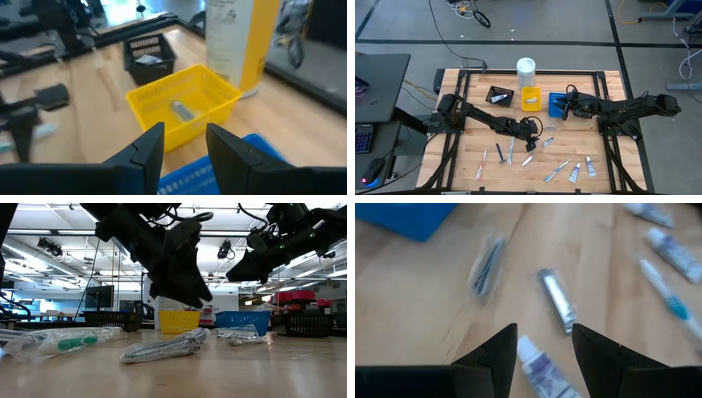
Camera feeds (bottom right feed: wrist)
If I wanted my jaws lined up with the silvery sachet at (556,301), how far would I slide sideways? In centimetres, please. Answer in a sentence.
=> Laterally, the silvery sachet at (556,301) lies away from the gripper tips by 1.8 cm to the right.
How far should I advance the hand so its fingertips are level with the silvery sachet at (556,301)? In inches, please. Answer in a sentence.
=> The approach depth from the fingertips to the silvery sachet at (556,301) is about 3.0 in.
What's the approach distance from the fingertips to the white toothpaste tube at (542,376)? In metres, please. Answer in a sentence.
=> Moving straight along its axis, the tool tip reaches the level of the white toothpaste tube at (542,376) after 0.015 m.
